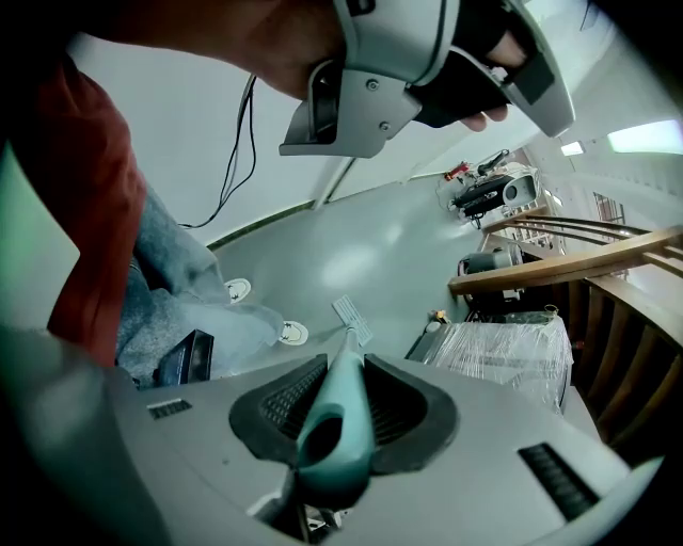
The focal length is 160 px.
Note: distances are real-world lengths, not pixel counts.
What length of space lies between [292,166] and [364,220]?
880 mm

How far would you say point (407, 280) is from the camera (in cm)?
152.3

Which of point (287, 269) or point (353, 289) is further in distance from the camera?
point (353, 289)

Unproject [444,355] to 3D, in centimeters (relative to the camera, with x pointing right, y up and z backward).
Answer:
(80.3, -66.6, -106.6)

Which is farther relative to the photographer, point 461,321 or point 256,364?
point 461,321

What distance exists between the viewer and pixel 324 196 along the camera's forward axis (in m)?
1.126

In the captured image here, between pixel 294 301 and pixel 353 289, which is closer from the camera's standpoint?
pixel 294 301

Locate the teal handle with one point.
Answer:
(336, 412)

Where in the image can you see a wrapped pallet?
[502, 358]

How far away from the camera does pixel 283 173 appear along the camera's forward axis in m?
0.682

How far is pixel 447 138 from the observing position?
1037 millimetres

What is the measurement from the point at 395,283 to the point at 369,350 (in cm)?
63.9

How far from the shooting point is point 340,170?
873 mm

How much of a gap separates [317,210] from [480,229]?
370.9 cm

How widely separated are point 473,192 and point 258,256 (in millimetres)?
2899

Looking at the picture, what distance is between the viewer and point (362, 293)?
4.203 ft

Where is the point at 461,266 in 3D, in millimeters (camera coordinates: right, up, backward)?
(1714, 76, -2022)

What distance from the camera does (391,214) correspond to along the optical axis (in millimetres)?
1614

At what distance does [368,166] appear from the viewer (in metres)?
1.019
